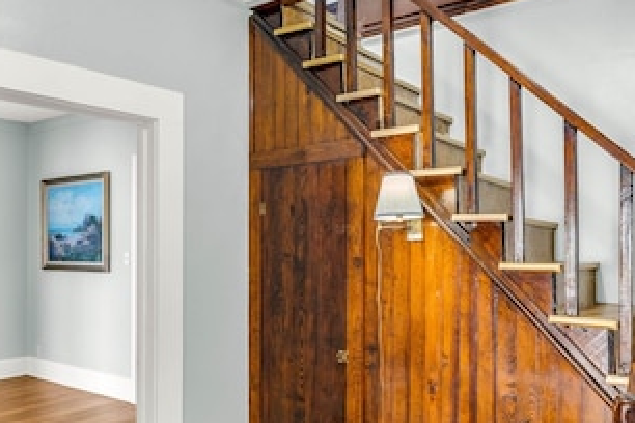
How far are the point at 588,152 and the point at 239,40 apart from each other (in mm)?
2084

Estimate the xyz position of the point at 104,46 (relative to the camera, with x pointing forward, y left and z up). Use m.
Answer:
(2.85, 0.96, 0.75)

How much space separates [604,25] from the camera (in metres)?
3.21

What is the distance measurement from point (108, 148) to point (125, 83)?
337cm

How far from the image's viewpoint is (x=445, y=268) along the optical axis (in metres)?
2.69

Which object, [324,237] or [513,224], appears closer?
[513,224]

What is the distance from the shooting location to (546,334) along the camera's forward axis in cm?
234

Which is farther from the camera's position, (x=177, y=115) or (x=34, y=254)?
(x=34, y=254)

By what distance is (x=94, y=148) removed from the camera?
6222mm

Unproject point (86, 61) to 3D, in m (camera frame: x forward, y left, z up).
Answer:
(2.77, 1.02, 0.66)

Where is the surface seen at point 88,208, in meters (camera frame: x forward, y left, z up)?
(6.23, 2.30, 0.01)

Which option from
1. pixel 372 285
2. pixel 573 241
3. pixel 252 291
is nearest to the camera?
pixel 573 241

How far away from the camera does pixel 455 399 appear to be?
2.62m

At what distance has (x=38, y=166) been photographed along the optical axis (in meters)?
6.80

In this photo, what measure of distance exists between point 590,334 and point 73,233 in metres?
5.46

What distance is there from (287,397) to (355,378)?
51cm

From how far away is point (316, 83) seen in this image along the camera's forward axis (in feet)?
10.6

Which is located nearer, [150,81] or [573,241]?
[573,241]

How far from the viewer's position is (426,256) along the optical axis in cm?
275

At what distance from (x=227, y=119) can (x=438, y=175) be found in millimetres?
1336

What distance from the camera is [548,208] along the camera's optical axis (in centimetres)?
330

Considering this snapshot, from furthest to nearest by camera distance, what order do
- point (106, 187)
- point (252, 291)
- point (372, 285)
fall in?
1. point (106, 187)
2. point (252, 291)
3. point (372, 285)

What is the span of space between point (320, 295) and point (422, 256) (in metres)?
0.67
